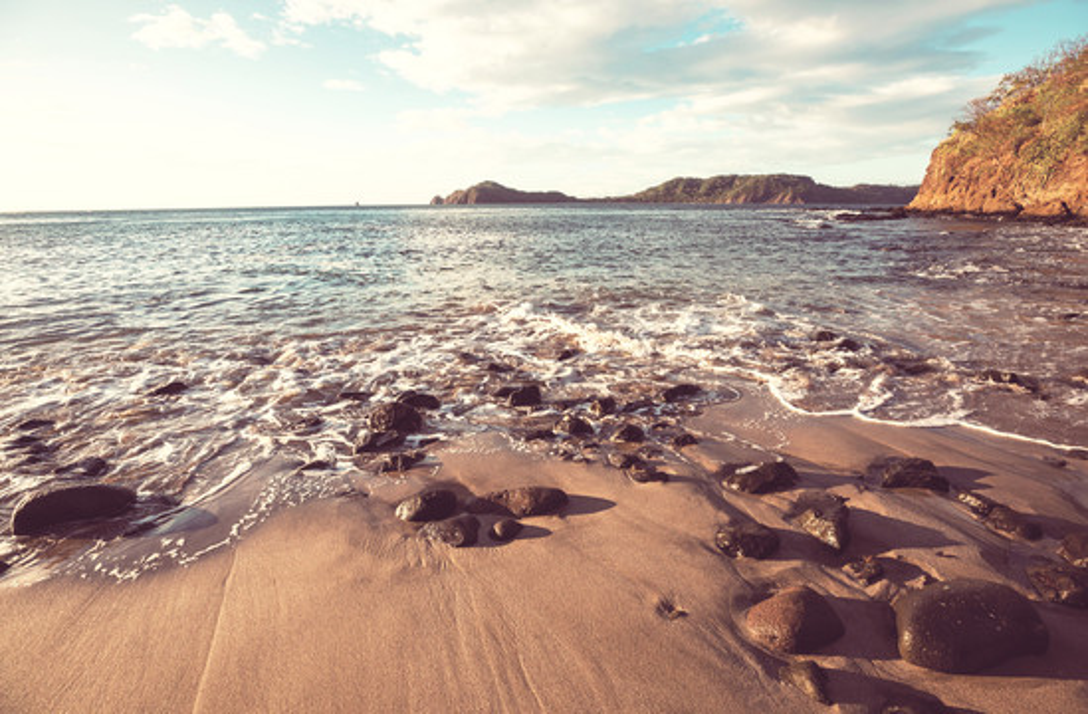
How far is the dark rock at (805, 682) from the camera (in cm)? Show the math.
Endpoints: (781, 667), (830, 701)
True span: about 30.1 cm
Span in the image = sqrt((830 - 781)^2 + (701 - 667)^2) = 60 px
Focal length: about 470 px
Depth = focal length * true span / span in the image = 470 * 30.1 / 60 = 235.8 cm
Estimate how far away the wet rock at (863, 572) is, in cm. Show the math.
Endpoints: (844, 570), (884, 570)
True span: about 26.7 cm
Span in the image = 884 - 844 = 40 px
Depth = focal length * true span / span in the image = 470 * 26.7 / 40 = 313.7 cm
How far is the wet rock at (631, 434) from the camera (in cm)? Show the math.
Endpoints: (613, 434), (645, 435)
True span: about 34.1 cm
Span in the image = sqrt((645 - 613)^2 + (435 - 434)^2) = 32 px
Depth = focal length * true span / span in the image = 470 * 34.1 / 32 = 500.8 cm
